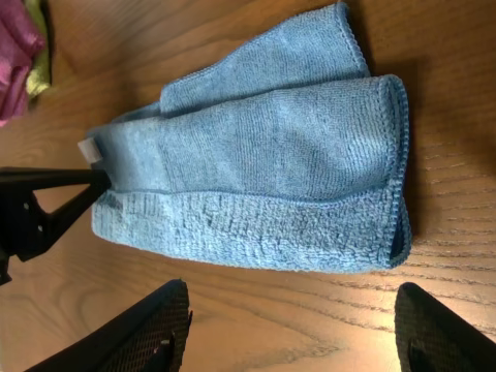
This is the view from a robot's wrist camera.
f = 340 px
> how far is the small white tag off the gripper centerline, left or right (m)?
0.183 meters to the left
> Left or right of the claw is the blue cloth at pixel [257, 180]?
left
